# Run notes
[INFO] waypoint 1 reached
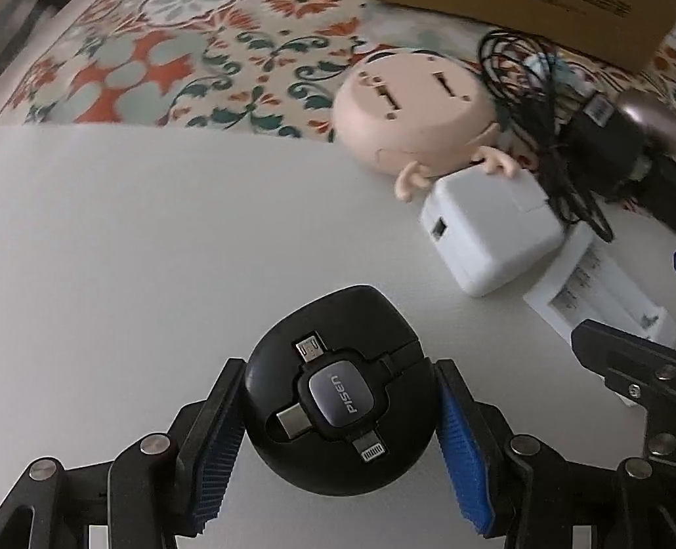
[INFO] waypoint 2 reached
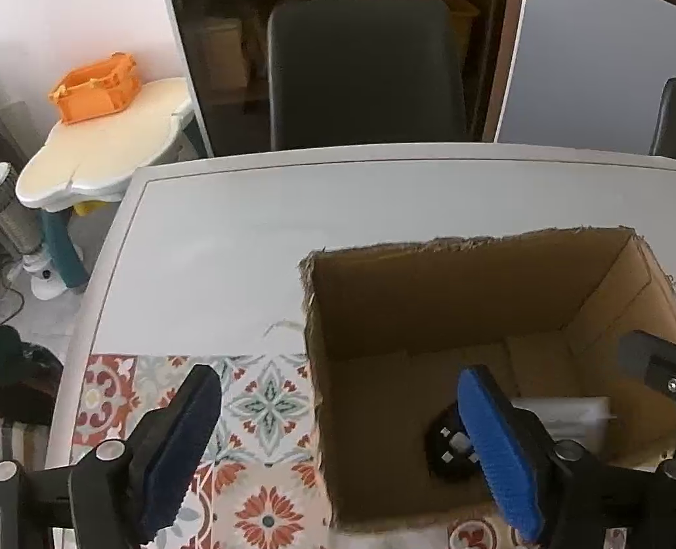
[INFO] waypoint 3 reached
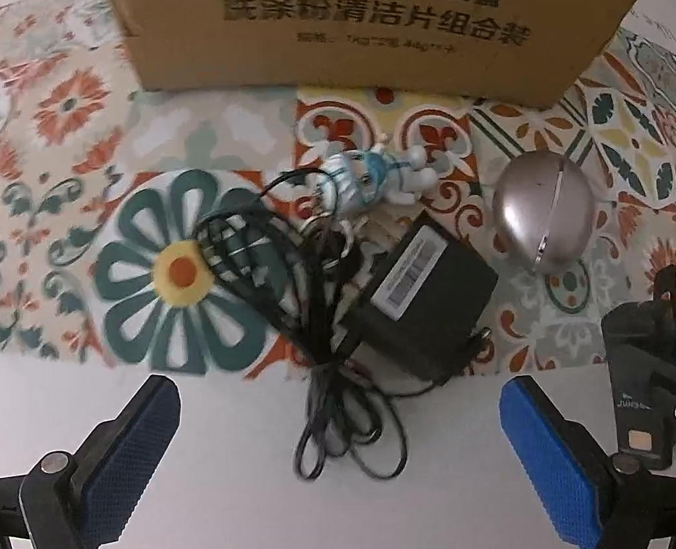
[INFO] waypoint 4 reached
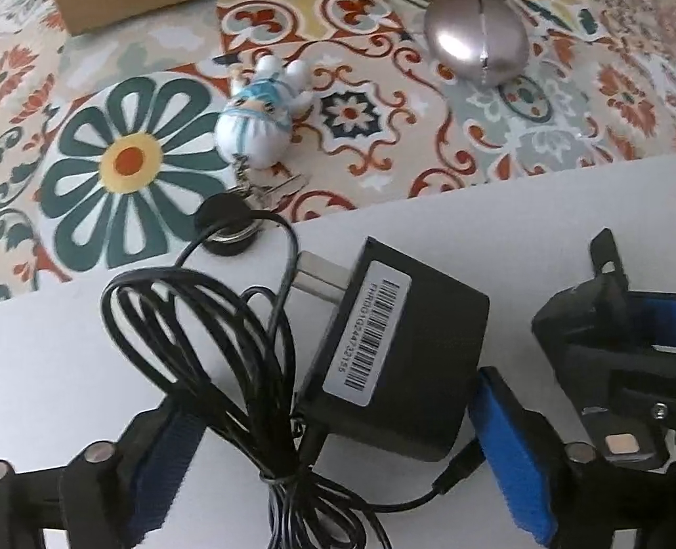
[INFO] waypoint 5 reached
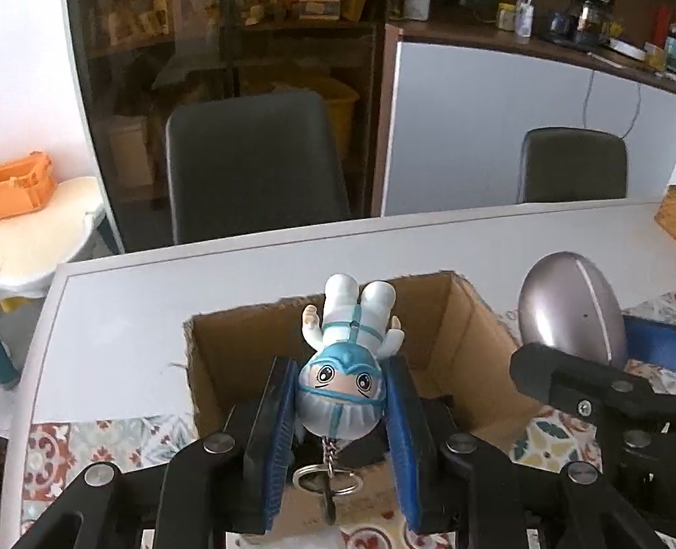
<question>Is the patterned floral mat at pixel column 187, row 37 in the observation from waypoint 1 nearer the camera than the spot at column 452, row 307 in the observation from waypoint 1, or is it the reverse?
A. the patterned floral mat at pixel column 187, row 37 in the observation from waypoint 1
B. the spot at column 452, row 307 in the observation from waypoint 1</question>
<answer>B</answer>
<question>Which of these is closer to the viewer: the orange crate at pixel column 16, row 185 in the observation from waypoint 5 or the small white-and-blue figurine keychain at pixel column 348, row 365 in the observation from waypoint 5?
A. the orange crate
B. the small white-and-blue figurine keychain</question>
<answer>B</answer>
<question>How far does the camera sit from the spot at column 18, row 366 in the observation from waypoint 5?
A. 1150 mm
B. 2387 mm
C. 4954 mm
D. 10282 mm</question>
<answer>A</answer>
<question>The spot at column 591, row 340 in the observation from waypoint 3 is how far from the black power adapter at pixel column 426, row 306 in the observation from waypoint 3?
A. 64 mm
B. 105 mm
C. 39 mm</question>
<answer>B</answer>
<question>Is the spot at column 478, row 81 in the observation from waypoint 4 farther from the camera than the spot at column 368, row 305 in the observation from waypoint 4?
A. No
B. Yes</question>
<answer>B</answer>
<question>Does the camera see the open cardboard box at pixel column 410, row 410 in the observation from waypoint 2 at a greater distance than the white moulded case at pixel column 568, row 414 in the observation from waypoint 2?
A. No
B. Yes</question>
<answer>B</answer>
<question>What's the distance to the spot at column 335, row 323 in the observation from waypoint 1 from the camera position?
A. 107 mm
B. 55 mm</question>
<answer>A</answer>
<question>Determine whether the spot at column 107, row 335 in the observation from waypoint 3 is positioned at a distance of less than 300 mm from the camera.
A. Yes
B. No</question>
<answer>A</answer>
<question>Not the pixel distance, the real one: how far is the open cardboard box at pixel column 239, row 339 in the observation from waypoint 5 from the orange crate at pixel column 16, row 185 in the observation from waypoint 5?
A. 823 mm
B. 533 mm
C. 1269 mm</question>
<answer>C</answer>
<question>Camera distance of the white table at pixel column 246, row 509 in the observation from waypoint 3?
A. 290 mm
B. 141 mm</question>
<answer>B</answer>
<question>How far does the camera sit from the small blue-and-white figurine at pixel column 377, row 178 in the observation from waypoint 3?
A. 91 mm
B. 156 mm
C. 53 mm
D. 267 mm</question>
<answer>B</answer>
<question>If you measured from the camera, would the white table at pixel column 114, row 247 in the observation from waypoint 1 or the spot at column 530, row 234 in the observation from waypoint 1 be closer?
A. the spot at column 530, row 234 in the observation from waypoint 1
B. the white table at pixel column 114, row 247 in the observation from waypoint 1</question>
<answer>A</answer>
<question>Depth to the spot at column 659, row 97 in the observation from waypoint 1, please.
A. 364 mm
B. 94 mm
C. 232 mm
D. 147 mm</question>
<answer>C</answer>
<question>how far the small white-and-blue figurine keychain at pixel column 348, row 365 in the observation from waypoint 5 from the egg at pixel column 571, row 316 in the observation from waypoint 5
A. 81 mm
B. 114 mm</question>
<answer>A</answer>
